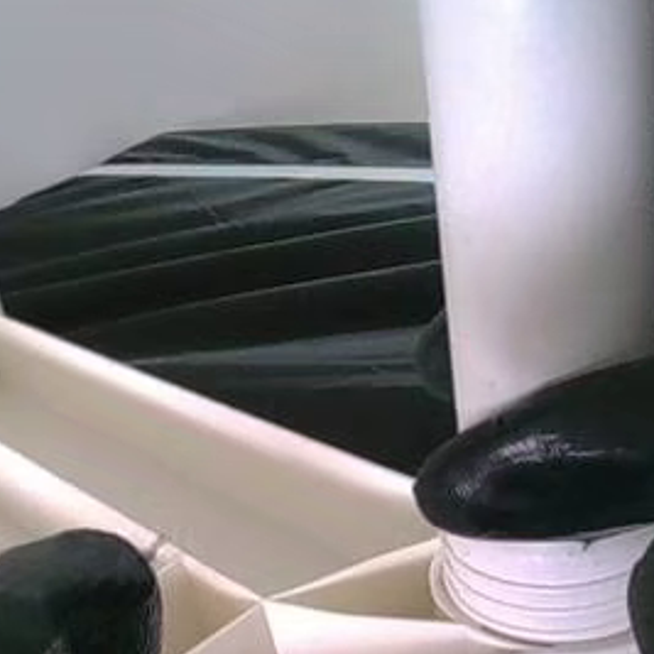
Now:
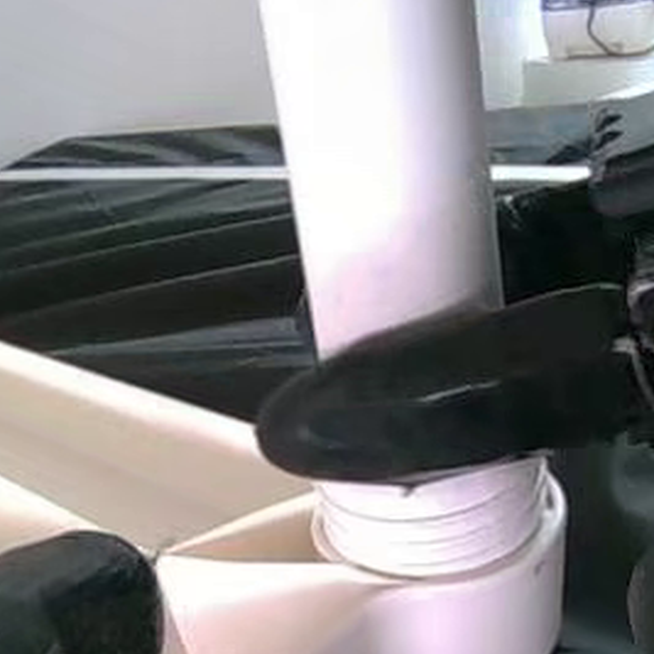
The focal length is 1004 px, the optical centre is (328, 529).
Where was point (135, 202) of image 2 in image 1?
[237, 201]
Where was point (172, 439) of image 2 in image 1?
[278, 465]
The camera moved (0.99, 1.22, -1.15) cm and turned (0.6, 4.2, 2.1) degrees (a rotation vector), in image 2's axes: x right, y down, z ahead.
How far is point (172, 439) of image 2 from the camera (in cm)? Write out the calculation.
Match in image 1: (278, 465)
Lens distortion: small
Corrected for the turn = (278, 465) rotated by (-0.6, -4.2, -2.1) degrees = (202, 478)
Disparity in y = 478 - 439 = 39 px
Pixels from centre = 478 - 529 = -51 px
Depth = (focal length × move down - pixels from centre × move ahead) / disparity = (1004 × 1.22 - (-51) × (-1.15)) / 39 = (1224.88 - 58.65) / 39 = 1166.23 / 39 = 29.9 cm
